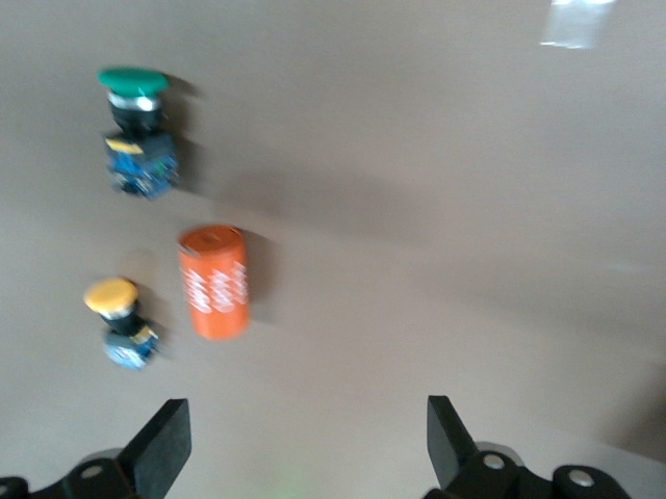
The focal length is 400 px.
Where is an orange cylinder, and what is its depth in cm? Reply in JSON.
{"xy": [211, 252], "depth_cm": 28.0}
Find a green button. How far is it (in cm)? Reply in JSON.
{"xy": [128, 82], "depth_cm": 23.9}
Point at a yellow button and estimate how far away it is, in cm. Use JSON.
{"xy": [114, 295], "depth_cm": 35.2}
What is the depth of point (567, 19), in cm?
19.6
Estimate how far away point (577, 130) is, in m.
0.220
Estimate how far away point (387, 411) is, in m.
0.370
